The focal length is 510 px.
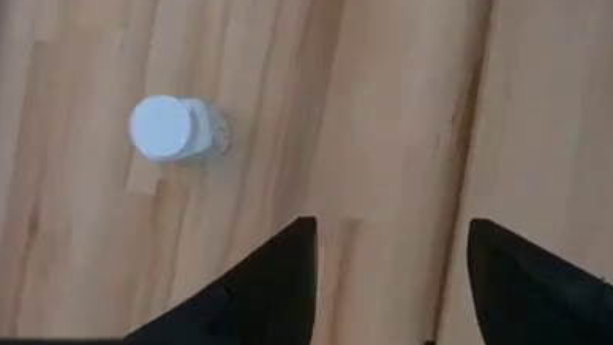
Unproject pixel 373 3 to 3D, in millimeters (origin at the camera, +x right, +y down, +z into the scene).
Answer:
(54, -134, 401)

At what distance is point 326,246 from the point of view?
403mm

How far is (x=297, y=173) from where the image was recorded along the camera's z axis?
0.405 meters

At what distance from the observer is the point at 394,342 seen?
1.305 feet

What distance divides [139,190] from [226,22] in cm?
14.9

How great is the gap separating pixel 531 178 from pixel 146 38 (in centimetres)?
31.3

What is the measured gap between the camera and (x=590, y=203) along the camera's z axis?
34.5 centimetres

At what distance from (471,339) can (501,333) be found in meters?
0.289

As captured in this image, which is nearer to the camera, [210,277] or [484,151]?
[484,151]

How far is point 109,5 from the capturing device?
16.45 inches

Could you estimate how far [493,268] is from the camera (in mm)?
89

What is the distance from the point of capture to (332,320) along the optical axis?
0.402 m

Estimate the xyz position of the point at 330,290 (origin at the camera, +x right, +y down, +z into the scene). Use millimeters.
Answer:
(20, 91, 402)

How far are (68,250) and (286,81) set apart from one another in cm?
21.5

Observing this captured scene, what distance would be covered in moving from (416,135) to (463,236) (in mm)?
90

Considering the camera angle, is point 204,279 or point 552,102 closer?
point 552,102

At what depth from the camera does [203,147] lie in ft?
1.150

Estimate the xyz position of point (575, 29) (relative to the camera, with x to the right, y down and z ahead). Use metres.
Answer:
(0.193, -0.102, 0.346)

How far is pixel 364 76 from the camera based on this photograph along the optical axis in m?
0.401

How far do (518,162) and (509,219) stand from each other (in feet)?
0.134

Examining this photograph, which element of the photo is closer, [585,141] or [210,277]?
[585,141]
